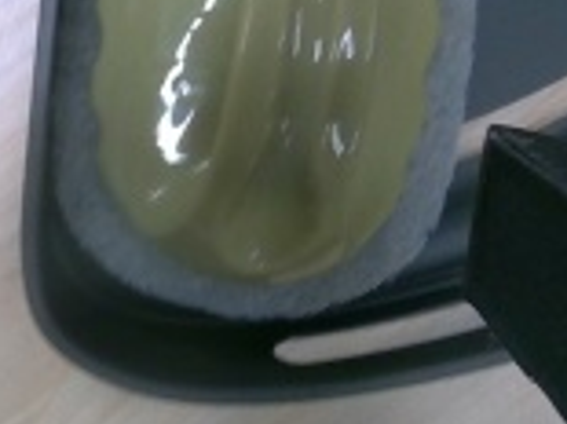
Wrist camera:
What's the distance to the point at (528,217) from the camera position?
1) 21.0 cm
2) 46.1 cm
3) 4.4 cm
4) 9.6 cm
4) 9.6 cm
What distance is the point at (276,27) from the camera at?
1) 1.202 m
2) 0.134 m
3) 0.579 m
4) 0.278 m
2) 0.134 m
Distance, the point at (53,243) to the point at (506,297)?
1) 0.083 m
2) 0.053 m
1) 0.083 m
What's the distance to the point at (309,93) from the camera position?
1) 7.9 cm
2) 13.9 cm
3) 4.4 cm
2) 13.9 cm
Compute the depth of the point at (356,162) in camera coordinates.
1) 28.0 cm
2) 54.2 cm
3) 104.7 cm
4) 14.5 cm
4) 14.5 cm
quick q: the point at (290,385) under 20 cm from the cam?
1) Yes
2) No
1) Yes
